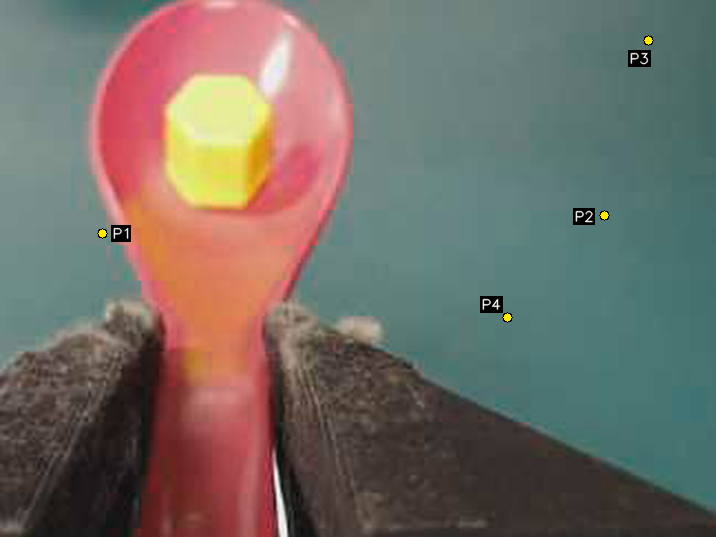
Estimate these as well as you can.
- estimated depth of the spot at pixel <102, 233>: 0.480 metres
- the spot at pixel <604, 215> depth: 0.500 metres
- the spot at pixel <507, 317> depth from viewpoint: 0.469 metres
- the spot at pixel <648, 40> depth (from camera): 0.562 metres
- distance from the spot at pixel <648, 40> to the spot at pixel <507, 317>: 0.152 metres
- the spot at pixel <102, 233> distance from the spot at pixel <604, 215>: 0.171 metres
